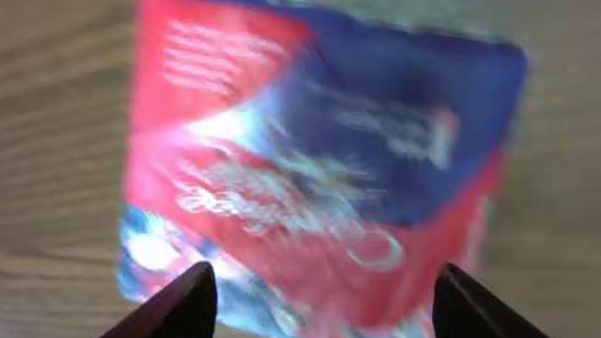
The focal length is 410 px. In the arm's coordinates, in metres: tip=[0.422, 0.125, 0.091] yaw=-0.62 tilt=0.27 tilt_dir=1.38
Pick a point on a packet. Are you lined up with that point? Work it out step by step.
Packet: at (257, 111)
Spot straight below the gripper: (348, 174)
Offset right in the picture ≈ -0.024 m
Offset up in the picture ≈ 0.036 m
Picture right, in the arm's axes = (cos(yaw), sin(yaw)) = (cos(-0.62), sin(-0.62)) = (0.814, -0.581)
Picture up, in the arm's axes = (-sin(yaw), cos(yaw)) = (0.581, 0.814)
Move = offset right · picture right + offset up · picture up = -0.024 · (0.814, -0.581) + 0.036 · (0.581, 0.814) = (0.001, 0.043) m
Target = tip + move = (0.422, 0.125) + (0.001, 0.043) = (0.423, 0.168) m
Distance to move = √(0.001² + 0.043²) = 0.043 m
Lined up (within 0.02 m)? 0.043 ≥ 0.02, so no
